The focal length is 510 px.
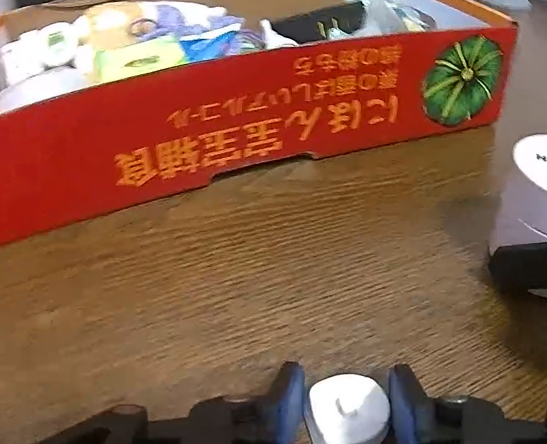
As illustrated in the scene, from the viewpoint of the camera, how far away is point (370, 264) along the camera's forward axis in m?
0.212

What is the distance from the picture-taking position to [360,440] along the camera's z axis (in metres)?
0.136

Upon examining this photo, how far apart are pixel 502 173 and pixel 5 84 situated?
0.347 meters

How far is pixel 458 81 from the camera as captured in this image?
0.273 m

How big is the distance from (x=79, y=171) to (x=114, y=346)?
88 millimetres

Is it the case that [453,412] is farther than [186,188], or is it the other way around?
[186,188]

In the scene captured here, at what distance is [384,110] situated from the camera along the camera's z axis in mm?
270

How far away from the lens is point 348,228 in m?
0.231

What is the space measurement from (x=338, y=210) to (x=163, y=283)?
89 millimetres

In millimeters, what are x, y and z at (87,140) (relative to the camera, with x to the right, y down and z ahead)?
(-85, -37, 219)

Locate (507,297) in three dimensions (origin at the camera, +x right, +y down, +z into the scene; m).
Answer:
(0.095, 0.030, 0.191)

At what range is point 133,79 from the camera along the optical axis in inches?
8.22

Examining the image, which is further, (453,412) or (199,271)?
(199,271)

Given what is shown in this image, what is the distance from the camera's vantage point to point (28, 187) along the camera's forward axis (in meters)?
0.222

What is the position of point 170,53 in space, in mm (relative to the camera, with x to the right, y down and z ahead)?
(-58, -92, 266)

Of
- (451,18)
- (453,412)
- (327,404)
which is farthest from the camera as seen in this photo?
(451,18)

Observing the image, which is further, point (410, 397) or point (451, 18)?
point (451, 18)

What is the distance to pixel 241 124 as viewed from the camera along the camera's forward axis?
0.245 meters

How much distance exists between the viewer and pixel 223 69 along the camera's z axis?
0.222 metres

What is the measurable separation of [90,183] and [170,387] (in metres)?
0.112

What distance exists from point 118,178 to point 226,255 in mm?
68

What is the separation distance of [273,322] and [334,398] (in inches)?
2.03

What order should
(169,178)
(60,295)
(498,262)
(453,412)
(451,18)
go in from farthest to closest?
(451,18) > (169,178) > (60,295) > (498,262) > (453,412)
